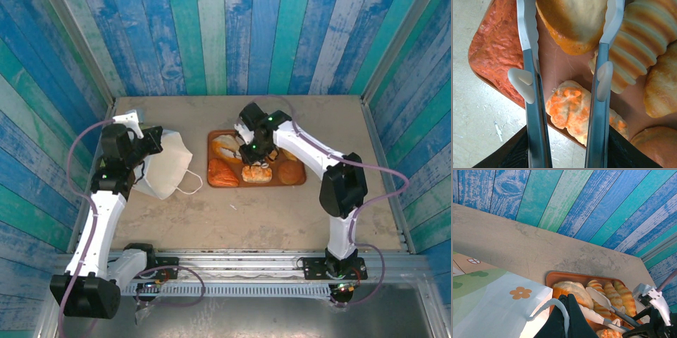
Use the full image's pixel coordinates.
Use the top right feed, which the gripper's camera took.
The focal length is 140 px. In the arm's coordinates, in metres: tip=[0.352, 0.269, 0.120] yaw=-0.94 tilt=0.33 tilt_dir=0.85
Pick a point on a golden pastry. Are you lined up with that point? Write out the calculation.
Golden pastry: pixel (574, 24)
Going straight down, the gripper lands at: (571, 101)
Error right in the picture ~ 0.004 m
Error up in the picture ~ 0.081 m
Picture right, in the arm's axes = (cos(yaw), sin(yaw)) = (cos(-0.94), sin(-0.94)) = (0.590, -0.808)
Picture up, in the arm's axes = (-sin(yaw), cos(yaw)) = (0.808, 0.590)
Move = error right * picture right + error up * picture up = 0.004 * (0.590, -0.808) + 0.081 * (0.808, 0.590) = (0.068, 0.045) m
Goal = tip + move = (0.352, 0.269) + (0.068, 0.045) = (0.420, 0.314) m
Distance to move = sqrt(0.068**2 + 0.045**2) = 0.082 m
Lined up (within 0.02 m)? 0.082 >= 0.02, so no
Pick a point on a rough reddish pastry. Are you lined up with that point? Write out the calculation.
Rough reddish pastry: pixel (493, 49)
Going straight down, the gripper lands at: (571, 101)
Error right in the picture ~ -0.088 m
Error up in the picture ~ 0.061 m
Picture right, in the arm's axes = (cos(yaw), sin(yaw)) = (cos(-0.94), sin(-0.94)) = (0.590, -0.808)
Picture up, in the arm's axes = (-sin(yaw), cos(yaw)) = (0.808, 0.590)
Move = error right * picture right + error up * picture up = -0.088 * (0.590, -0.808) + 0.061 * (0.808, 0.590) = (-0.003, 0.107) m
Goal = tip + move = (0.352, 0.269) + (-0.003, 0.107) = (0.349, 0.376) m
Distance to move = sqrt((-0.003)**2 + 0.107**2) = 0.107 m
Lined up (within 0.02 m)? 0.107 >= 0.02, so no
